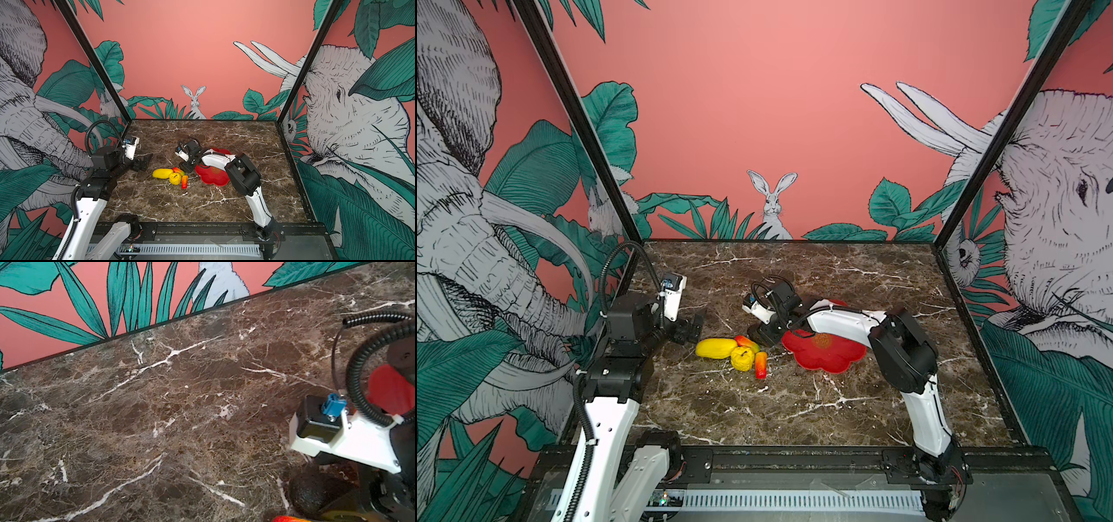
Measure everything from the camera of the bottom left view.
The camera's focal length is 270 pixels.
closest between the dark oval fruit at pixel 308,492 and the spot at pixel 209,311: The dark oval fruit at pixel 308,492
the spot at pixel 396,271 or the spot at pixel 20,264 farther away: The spot at pixel 396,271
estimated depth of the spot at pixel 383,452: 25 centimetres
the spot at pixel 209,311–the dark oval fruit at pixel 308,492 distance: 41 centimetres
